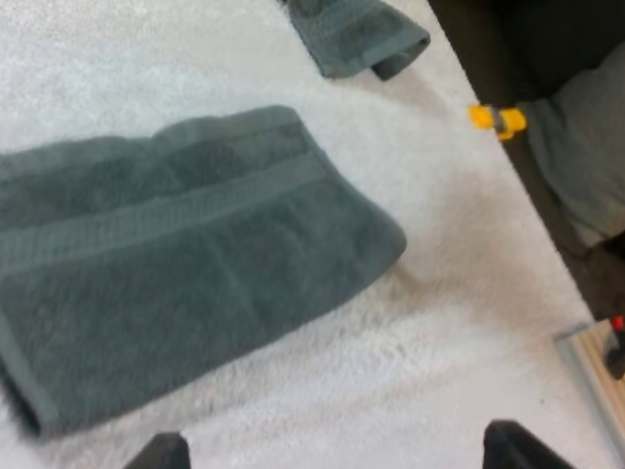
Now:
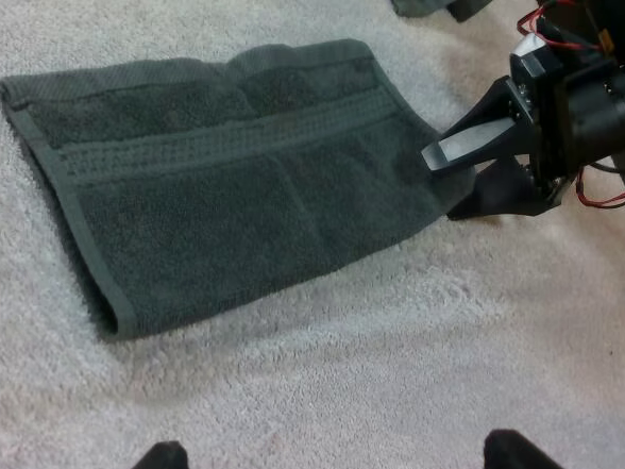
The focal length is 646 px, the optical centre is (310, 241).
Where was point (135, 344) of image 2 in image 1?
[60, 443]
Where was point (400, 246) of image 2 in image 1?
[335, 310]
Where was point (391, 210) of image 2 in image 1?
[324, 275]
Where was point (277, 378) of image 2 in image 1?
[213, 464]
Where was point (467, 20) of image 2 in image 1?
[390, 79]
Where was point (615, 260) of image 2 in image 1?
[542, 305]
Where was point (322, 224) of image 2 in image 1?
[255, 297]
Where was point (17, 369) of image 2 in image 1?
out of view
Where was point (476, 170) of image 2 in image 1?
[405, 231]
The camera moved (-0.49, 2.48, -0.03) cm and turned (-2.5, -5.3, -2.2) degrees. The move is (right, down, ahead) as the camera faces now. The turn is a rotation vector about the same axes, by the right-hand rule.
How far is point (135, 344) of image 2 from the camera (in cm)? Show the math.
Match in image 1: (60, 443)
Lens distortion: small
Without the rotation = (60, 443) rotated by (2.5, 5.3, 2.2) degrees = (122, 399)
Disparity in y = 399 - 344 = 55 px
Pixels from centre = 399 - 241 = 158 px
Depth = (focal length * move down - pixels from centre * move ahead) / disparity = (646 * 2.48 - 158 * (-0.03)) / 55 = (1602.08 - (-4.74)) / 55 = 1606.82 / 55 = 29.2 cm
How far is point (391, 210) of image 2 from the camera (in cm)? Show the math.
Match in image 1: (324, 275)
Lens distortion: small
Without the rotation = (324, 275) rotated by (2.5, 5.3, 2.2) degrees = (383, 249)
Disparity in y = 249 - 210 = 39 px
Pixels from centre = 249 - 241 = 8 px
Depth = (focal length * move down - pixels from centre * move ahead) / disparity = (646 * 2.48 - 8 * (-0.03)) / 39 = (1602.08 - (-0.24)) / 39 = 1602.32 / 39 = 41.1 cm
